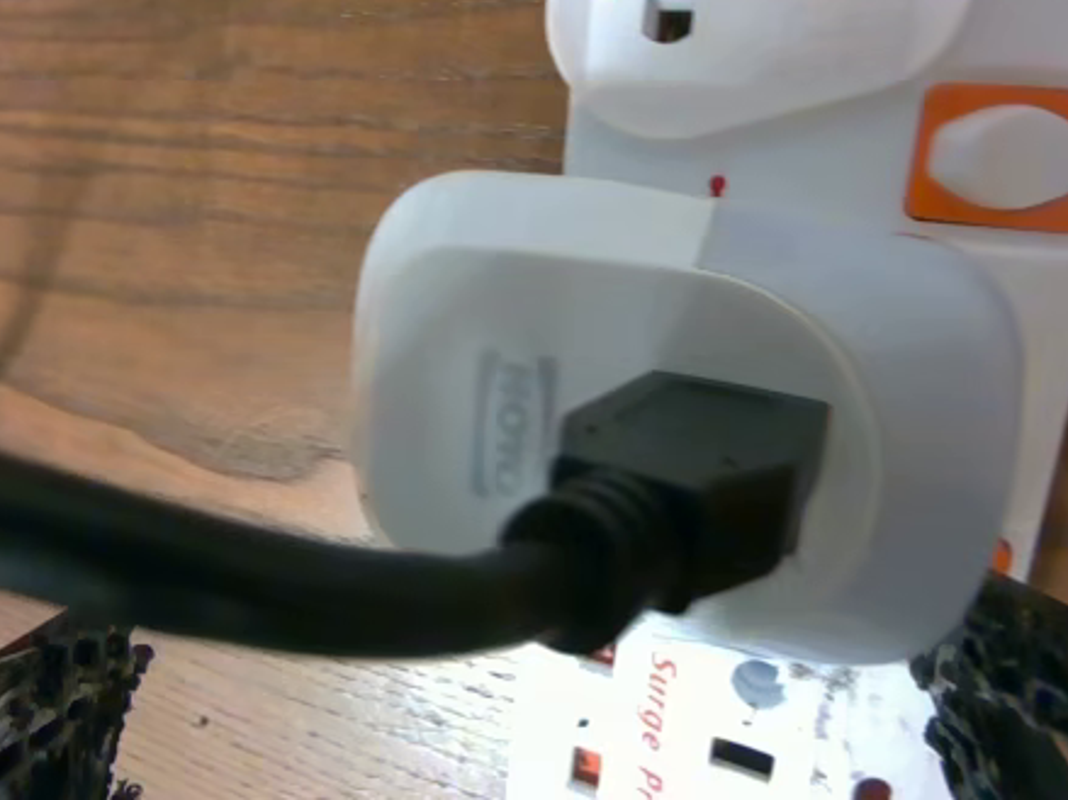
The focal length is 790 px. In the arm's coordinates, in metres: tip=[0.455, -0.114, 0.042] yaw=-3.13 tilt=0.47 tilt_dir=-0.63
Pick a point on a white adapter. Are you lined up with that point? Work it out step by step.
White adapter: pixel (487, 290)
Where the gripper would land: (599, 510)
Offset right in the image: about 0.004 m
Offset up in the image: about 0.044 m
Image right, in the arm's axes = (cos(yaw), sin(yaw)) = (cos(-3.13), sin(-3.13)) = (-1.000, -0.012)
Image up, in the arm's axes = (-sin(yaw), cos(yaw)) = (0.012, -1.000)
Move = offset right * image right + offset up * image up = 0.004 * (-1.000, -0.012) + 0.044 * (0.012, -1.000) = (-0.003, -0.044) m
Goal = tip + move = (0.455, -0.114) + (-0.003, -0.044) = (0.452, -0.158) m
Distance to move = sqrt((-0.003)^2 + (-0.044)^2) = 0.044 m
Lined up (within 0.02 m)? 0.044 >= 0.02, so no
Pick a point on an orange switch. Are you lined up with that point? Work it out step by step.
Orange switch: pixel (1010, 156)
Where the gripper would land: (599, 510)
Offset right in the image: about 0.053 m
Offset up in the image: about 0.058 m
Image right, in the arm's axes = (cos(yaw), sin(yaw)) = (cos(-3.13), sin(-3.13)) = (-1.000, -0.012)
Image up, in the arm's axes = (-sin(yaw), cos(yaw)) = (0.012, -1.000)
Move = offset right * image right + offset up * image up = 0.053 * (-1.000, -0.012) + 0.058 * (0.012, -1.000) = (-0.052, -0.059) m
Goal = tip + move = (0.455, -0.114) + (-0.052, -0.059) = (0.403, -0.173) m
Distance to move = sqrt((-0.052)^2 + (-0.059)^2) = 0.079 m
Lined up (within 0.02 m)? 0.079 >= 0.02, so no
